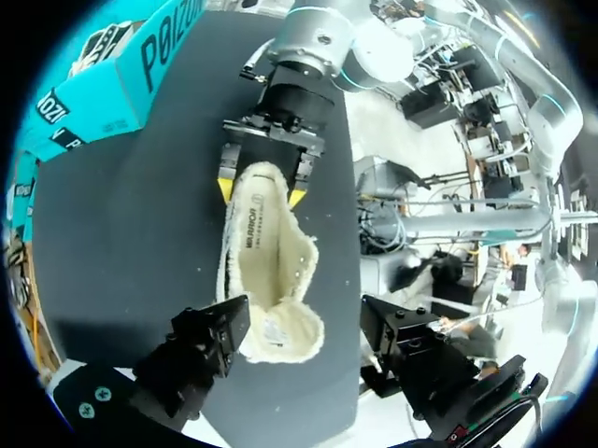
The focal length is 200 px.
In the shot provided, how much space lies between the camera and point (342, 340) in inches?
13.67

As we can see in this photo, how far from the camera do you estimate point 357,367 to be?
371 millimetres

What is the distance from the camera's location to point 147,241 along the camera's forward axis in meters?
0.204

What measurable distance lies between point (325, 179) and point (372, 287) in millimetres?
833

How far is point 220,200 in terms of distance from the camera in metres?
0.254

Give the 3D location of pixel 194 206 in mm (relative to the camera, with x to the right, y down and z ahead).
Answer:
(-148, -31, 237)

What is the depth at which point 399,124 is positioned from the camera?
1.659 m

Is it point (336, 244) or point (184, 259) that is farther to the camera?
point (336, 244)

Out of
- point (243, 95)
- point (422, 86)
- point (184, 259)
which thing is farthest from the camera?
point (422, 86)

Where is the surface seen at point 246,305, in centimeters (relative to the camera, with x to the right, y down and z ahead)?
(-3.0, 4.0, 9.5)

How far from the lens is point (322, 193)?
32.9cm

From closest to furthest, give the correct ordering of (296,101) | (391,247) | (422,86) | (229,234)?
(296,101) < (229,234) < (391,247) < (422,86)

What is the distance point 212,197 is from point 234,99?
6.68 inches

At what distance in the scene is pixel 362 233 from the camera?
114.5cm

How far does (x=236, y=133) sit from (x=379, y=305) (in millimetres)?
221

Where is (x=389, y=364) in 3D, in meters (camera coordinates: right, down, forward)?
(0.035, 0.056, 0.063)

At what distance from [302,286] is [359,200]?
98.2 centimetres

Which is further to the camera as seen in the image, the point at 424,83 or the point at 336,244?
the point at 424,83

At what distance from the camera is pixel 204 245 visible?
243 millimetres

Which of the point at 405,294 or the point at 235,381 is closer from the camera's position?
the point at 235,381

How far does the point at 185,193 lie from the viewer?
0.230 metres

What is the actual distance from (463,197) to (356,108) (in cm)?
202.3

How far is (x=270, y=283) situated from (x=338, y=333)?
0.190m
